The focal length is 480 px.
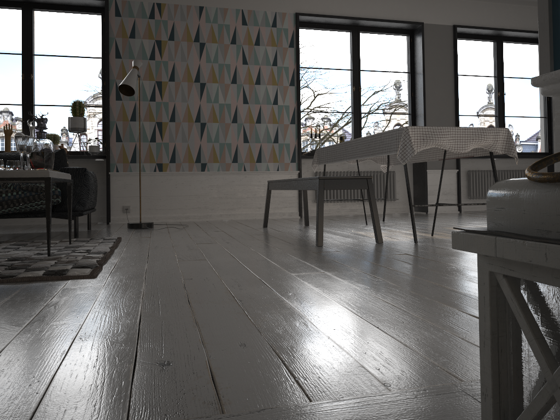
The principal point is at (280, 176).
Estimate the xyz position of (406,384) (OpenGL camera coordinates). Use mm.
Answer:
(246, -404, -942)

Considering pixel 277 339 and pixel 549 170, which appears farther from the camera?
pixel 549 170

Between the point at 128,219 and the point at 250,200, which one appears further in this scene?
the point at 250,200

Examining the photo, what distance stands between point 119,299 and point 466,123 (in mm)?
44285

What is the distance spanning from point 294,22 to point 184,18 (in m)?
1.39

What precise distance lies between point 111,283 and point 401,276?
121cm

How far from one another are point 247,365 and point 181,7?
18.1 ft

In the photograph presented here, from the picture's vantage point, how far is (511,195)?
0.60m

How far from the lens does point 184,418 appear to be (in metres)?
0.81

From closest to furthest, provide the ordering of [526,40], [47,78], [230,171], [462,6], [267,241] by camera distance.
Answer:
1. [267,241]
2. [230,171]
3. [462,6]
4. [526,40]
5. [47,78]

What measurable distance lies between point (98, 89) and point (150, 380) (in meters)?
36.9

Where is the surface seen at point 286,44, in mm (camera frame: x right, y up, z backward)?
(87, 1690, -6178)

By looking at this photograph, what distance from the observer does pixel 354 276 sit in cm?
208

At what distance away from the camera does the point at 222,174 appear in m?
5.92

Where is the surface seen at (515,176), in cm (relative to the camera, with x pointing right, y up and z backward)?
(352, 0, -724)

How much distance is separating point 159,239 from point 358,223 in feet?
7.16

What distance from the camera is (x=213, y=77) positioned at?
593 cm

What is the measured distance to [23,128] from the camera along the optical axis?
5574 mm

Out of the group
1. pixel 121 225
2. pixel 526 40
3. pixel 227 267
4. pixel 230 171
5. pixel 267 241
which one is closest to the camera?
pixel 227 267

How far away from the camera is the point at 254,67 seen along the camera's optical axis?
6069 mm

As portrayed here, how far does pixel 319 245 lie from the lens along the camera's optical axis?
313 centimetres

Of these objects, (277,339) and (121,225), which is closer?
(277,339)

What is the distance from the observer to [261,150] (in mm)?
6064
